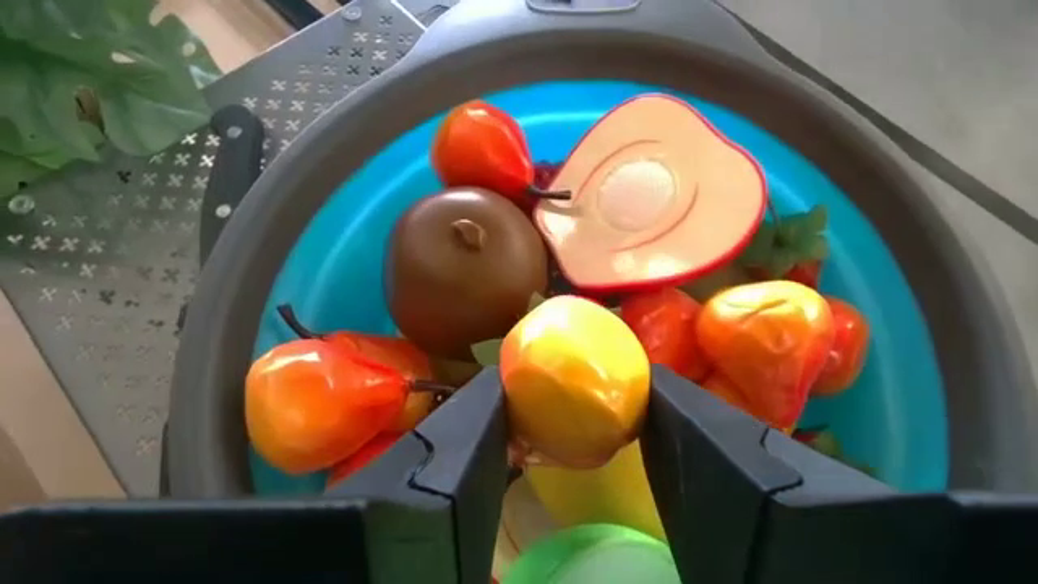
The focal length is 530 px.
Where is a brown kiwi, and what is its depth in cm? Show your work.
Pixel: (466, 266)
Endpoints: (401, 333), (520, 209)
Apparent size = √((520 − 401)² + (333 − 209)²) = 172 px
Physical size ≈ 4.7 cm
Depth = focal length × physical size / apparent size = 530 × 4.7 / 172 = 14.5 cm
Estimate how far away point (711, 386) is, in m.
0.132
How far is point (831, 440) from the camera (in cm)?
14.5
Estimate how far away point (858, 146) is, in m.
0.147
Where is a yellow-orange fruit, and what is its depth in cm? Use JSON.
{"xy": [571, 377], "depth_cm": 8.7}
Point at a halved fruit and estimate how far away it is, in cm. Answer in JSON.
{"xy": [652, 193], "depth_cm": 13.5}
